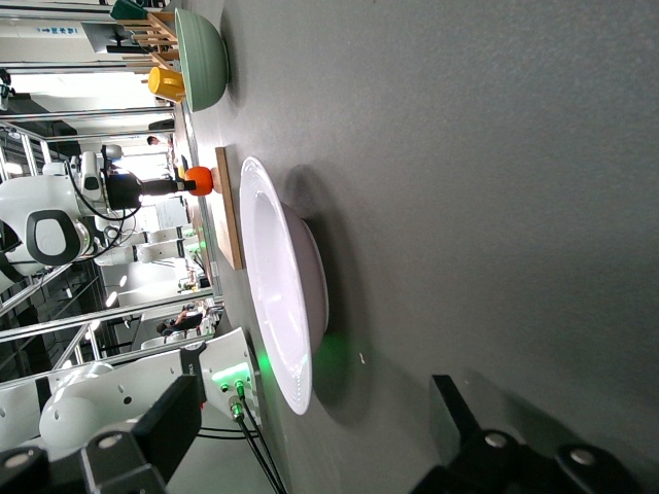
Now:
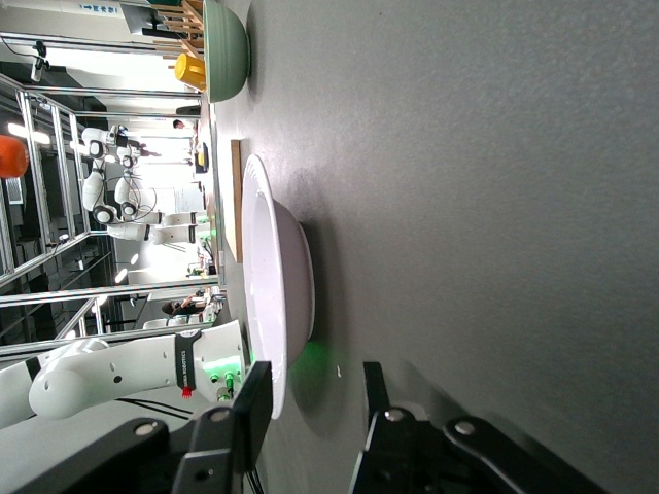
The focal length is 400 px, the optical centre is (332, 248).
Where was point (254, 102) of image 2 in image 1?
[238, 106]
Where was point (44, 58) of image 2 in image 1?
[9, 85]
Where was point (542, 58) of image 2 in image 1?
[554, 23]
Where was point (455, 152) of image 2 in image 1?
[470, 125]
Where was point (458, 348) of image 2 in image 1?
[492, 312]
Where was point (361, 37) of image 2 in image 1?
[355, 27]
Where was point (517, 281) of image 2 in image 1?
[549, 238]
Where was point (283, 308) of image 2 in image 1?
[303, 302]
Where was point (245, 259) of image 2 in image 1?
[249, 264]
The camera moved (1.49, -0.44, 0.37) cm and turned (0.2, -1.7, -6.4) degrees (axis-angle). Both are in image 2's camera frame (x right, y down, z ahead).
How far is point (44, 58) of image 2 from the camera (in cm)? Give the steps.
Match in image 1: (9, 85)
Lens distortion: small
Corrected for the turn = (9, 85) rotated by (-0.2, 1.7, 6.4) degrees = (48, 57)
Parallax in x = 48 - 44 = 4 px, too small to triangulate
Depth by eye ~ 179.6 cm
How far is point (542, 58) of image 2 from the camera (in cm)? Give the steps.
Match in image 1: (554, 23)
Lens distortion: small
Corrected for the turn = (554, 23) rotated by (-0.2, 1.7, 6.4) degrees = (594, 48)
Parallax in x = 594 - 542 = 52 px
Pixels from centre = 594 - 332 = 262 px
Depth = (focal length * move right - pixels from centre * move ahead) / parallax = (400 * 1.49 - 262 * 0.37) / 52 = (596 - 96.94) / 52 = 499.06 / 52 = 9.6 cm
